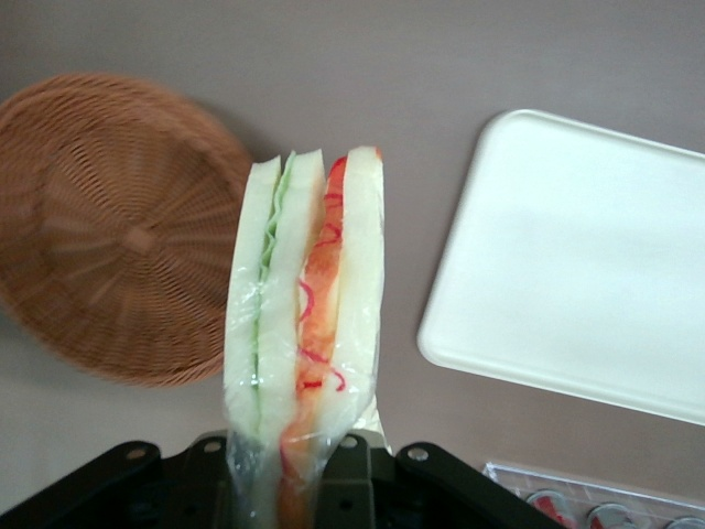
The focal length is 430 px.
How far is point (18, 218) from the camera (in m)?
0.412
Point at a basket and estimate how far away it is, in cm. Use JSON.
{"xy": [110, 231], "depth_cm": 42.5}
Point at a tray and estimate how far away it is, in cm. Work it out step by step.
Pixel: (584, 265)
Edge pixels: (558, 393), (617, 133)
Size in pixels = sqrt((617 - 558)^2 + (393 - 133)^2) = 267 px
Actual size ≈ 27.8 cm
Depth = focal length * actual size / size in pixels = 430 * 27.8 / 267 = 44.8 cm
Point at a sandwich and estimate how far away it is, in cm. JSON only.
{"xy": [303, 330], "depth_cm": 13.0}
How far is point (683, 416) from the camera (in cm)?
48.0
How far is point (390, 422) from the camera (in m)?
0.507
